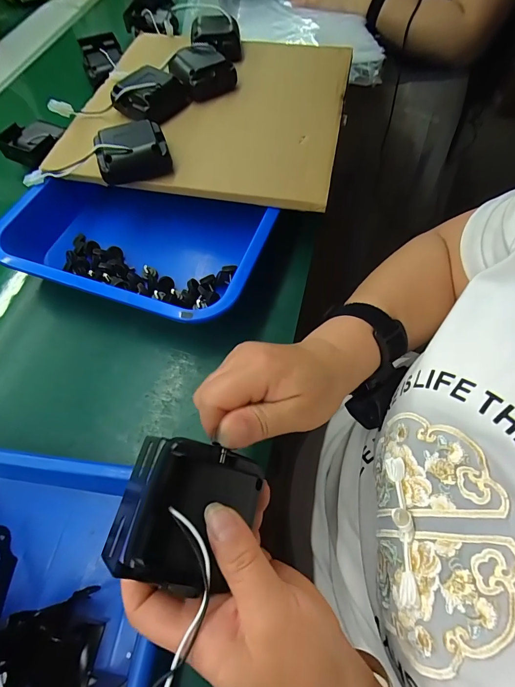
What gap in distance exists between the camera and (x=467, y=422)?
0.201 meters

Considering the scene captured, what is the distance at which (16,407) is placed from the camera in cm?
30.2

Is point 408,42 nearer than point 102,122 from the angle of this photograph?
No

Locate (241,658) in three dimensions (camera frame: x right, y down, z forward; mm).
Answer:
(-7, 140, 155)

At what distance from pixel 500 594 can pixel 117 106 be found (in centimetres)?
54.3

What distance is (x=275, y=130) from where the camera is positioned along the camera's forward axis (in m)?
0.388

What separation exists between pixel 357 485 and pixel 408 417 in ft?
0.295

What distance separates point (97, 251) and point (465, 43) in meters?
0.769

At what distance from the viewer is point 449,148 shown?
92.2 centimetres

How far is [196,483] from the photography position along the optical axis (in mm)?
186

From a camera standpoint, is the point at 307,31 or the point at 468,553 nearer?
the point at 468,553

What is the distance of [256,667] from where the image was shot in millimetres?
152

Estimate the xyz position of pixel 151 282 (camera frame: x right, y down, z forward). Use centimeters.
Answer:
(-10.8, -6.3, 35.4)

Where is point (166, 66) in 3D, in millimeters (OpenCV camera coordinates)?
(-115, -348, 436)

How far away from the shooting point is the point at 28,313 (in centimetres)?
36.1

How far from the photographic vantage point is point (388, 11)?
619 millimetres

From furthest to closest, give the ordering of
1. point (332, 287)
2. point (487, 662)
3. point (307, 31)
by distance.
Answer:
1. point (332, 287)
2. point (307, 31)
3. point (487, 662)

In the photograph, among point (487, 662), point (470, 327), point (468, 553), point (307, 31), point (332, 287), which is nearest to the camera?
point (487, 662)

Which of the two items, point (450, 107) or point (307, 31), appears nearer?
point (307, 31)

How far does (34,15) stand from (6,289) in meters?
0.669

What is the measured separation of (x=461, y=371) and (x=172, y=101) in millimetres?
427

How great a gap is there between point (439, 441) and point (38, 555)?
288mm

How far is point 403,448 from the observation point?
0.225m
